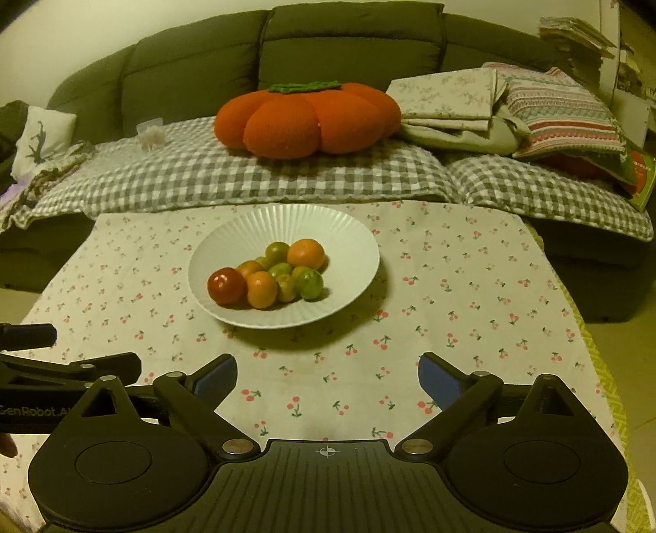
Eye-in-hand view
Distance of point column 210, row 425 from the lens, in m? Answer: I'd say 0.063 metres.
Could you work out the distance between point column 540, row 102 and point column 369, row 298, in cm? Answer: About 60.7 centimetres apart.
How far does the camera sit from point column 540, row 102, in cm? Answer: 46.3 centimetres from the camera.
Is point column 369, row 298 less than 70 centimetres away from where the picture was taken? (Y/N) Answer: Y.
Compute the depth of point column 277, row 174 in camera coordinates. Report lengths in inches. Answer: The camera is 19.0 inches from point column 277, row 174.
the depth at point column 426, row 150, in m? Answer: The camera is 0.591 metres from point column 426, row 150.
